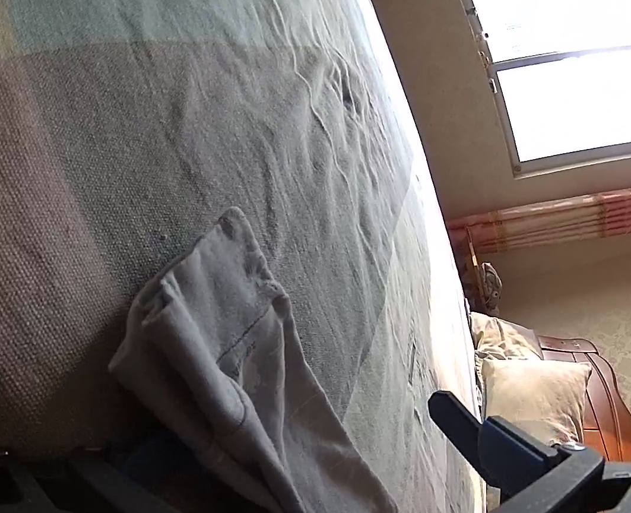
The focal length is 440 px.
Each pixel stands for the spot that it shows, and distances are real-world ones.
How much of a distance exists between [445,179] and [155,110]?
263.5 cm

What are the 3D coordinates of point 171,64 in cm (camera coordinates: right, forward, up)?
(-6.5, 18.0, 8.8)

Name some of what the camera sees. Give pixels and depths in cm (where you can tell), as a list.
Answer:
- bright window (579,51)
- pillow (531,395): 126.2 cm
- bed cover (163,92): 17.3 cm

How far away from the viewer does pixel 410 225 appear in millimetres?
675

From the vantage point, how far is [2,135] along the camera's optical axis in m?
0.099

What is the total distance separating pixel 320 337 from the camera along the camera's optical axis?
26.0cm

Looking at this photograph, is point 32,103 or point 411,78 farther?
point 411,78

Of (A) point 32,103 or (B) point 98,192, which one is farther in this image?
(B) point 98,192

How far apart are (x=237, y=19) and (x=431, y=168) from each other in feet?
8.228

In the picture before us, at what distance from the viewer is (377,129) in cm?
60.9

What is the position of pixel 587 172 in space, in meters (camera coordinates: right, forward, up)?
(1.700, 2.386, 0.586)

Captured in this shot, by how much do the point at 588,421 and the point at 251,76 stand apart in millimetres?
1766

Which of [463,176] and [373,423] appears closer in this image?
[373,423]

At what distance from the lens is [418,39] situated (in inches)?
90.62

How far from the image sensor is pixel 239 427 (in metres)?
0.111

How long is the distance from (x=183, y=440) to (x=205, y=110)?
15.2 centimetres

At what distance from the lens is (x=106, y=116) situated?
0.463ft

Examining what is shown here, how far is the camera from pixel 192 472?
12.1 centimetres
